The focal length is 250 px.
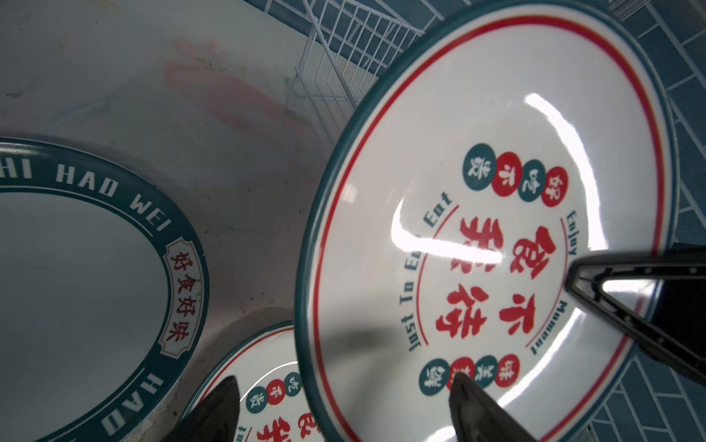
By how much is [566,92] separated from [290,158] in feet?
0.896

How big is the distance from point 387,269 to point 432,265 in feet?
0.080

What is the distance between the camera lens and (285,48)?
383 mm

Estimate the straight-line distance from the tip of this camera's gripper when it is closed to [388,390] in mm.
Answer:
24

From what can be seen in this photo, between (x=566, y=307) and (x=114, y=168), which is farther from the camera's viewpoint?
(x=114, y=168)

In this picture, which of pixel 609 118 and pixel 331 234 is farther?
pixel 609 118

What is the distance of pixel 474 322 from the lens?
0.405 ft

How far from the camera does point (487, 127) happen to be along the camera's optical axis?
10.2cm

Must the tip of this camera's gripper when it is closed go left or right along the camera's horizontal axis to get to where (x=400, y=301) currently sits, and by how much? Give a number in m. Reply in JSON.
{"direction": "right", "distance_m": 0.025}

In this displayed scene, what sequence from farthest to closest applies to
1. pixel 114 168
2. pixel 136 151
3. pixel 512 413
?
pixel 136 151
pixel 114 168
pixel 512 413

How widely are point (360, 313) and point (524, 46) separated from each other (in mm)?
111

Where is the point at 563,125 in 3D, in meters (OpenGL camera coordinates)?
(0.101, 0.050, -0.114)

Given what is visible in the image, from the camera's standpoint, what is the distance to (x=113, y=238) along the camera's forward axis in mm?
171

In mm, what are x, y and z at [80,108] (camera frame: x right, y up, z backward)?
(-220, 105, -207)

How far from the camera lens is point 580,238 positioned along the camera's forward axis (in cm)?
13.2

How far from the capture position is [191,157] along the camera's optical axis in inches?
9.72

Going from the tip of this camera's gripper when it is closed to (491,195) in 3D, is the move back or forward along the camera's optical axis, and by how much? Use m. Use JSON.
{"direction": "forward", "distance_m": 0.017}

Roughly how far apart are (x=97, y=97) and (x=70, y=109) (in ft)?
0.076

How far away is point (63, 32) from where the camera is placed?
0.717ft

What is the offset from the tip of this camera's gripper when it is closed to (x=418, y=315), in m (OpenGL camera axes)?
(0.034, 0.020, -0.016)

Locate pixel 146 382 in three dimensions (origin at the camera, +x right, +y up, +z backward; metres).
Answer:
(-0.121, -0.080, -0.152)

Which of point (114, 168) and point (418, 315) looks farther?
point (114, 168)

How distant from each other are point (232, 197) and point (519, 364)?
0.879 feet

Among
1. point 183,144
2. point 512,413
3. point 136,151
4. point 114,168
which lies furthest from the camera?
point 183,144

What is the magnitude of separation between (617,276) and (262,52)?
434 mm

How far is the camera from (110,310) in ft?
0.528

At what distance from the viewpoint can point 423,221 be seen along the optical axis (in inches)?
4.00
